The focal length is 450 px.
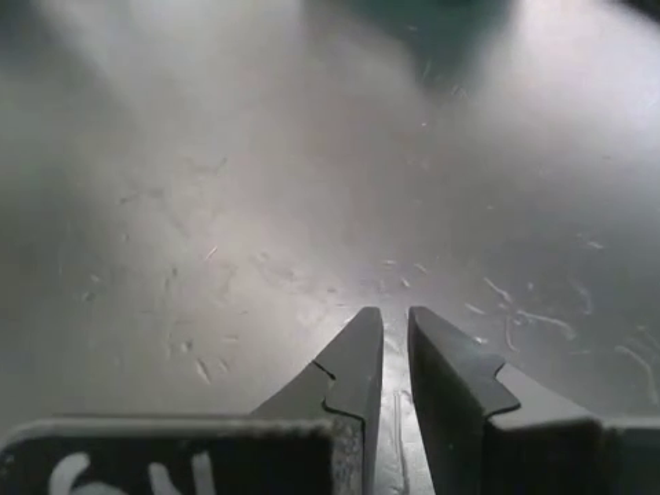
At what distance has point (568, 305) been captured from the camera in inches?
7.87

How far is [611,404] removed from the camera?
178mm

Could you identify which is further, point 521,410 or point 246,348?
point 246,348

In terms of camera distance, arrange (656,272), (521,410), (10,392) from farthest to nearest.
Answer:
(656,272)
(10,392)
(521,410)

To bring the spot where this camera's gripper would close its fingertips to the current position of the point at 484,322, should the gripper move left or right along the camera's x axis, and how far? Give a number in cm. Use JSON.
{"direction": "right", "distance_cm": 5.3}

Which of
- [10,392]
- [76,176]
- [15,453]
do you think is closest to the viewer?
[15,453]

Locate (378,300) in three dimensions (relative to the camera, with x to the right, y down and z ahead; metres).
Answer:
(0.022, 0.024, 0.202)

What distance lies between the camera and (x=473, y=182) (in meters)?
0.237

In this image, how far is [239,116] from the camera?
0.261 m

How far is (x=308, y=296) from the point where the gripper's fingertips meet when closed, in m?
0.099

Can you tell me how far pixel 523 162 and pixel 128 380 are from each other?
223mm

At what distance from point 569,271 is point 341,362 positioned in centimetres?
17.7

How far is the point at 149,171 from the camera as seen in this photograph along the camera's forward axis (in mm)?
240

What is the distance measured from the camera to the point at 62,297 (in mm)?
203

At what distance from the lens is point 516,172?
0.240 metres

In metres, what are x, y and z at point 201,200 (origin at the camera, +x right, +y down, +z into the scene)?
(-0.065, -0.024, 0.230)

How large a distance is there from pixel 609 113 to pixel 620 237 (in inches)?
3.65

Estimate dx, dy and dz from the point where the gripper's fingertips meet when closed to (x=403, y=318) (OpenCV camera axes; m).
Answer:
(0.016, 0.013, 0.090)

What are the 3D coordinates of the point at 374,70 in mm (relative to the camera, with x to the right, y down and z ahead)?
(29, -112, 282)

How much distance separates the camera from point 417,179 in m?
0.237

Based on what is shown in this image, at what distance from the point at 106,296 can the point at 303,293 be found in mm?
88

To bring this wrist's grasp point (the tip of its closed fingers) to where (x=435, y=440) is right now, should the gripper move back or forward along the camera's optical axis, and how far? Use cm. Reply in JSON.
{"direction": "back", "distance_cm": 2.4}

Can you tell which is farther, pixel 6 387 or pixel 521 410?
pixel 6 387

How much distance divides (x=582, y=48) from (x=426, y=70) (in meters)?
0.114

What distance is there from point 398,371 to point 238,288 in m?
0.080

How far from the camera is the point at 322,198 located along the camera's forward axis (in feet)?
0.758
